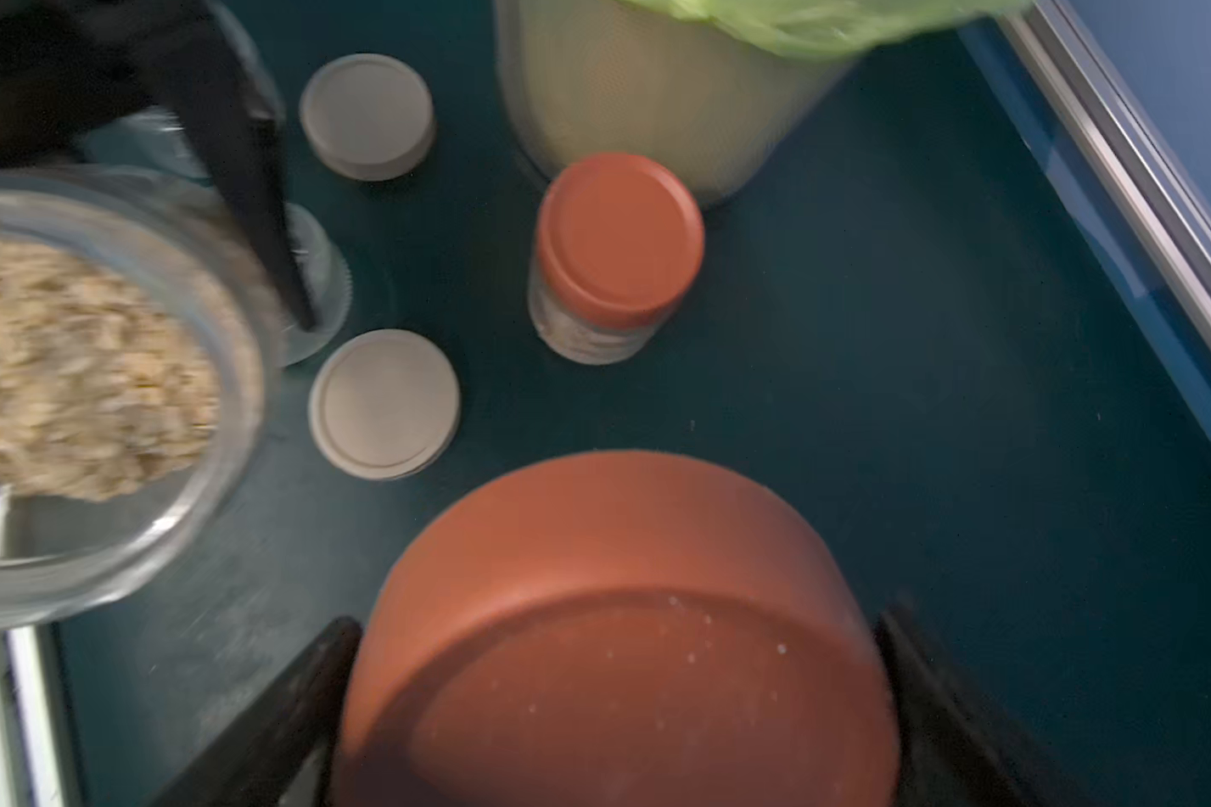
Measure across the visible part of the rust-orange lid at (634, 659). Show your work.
Physical size ≈ 6.9 cm
Endpoints: (358, 659), (880, 659)
Size in the image = 880 − 358 = 522 px
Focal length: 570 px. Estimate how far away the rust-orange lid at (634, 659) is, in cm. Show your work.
Distance from the camera = focal length × physical size / size in the image = 570 × 6.9 / 522 = 7.5 cm
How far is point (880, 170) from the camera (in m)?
0.46
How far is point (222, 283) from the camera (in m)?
0.14
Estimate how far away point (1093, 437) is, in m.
0.42
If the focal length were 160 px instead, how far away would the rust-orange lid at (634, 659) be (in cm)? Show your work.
Distance from the camera = focal length × physical size / size in the image = 160 × 6.9 / 522 = 2.1 cm
